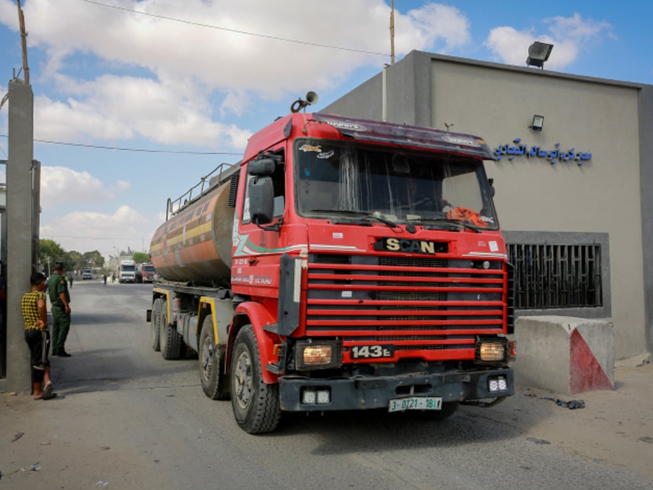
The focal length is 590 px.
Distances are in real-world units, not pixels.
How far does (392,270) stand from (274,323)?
1193 mm

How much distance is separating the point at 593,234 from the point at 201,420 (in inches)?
343

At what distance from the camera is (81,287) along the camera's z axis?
51.7 m

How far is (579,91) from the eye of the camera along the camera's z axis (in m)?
11.9

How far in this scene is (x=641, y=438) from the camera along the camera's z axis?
600 cm

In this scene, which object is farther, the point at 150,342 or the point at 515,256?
the point at 150,342

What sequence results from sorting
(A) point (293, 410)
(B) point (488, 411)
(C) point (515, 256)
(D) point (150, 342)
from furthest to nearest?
(D) point (150, 342) > (C) point (515, 256) > (B) point (488, 411) > (A) point (293, 410)

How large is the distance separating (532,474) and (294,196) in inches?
120

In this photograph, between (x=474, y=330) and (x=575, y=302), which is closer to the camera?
(x=474, y=330)

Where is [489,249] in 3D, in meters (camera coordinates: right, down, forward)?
(1.55, 0.04, 5.59)

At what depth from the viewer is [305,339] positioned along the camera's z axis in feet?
16.1

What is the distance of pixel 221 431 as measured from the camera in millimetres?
5966

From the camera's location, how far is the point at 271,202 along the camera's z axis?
17.1 ft

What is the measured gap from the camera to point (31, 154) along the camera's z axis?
772 cm

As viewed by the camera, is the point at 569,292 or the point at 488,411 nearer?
the point at 488,411

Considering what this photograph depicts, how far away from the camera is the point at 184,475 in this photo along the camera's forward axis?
472 cm

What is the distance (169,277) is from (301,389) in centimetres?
757

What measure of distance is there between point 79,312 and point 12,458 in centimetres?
1782

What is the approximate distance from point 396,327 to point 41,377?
16.6ft

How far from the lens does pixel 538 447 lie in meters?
5.55

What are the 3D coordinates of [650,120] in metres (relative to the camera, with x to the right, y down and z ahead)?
(6.87, -2.65, 12.49)

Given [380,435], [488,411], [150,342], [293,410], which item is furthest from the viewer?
[150,342]

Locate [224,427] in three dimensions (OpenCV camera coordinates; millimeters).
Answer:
(-1060, 1903, 6099)
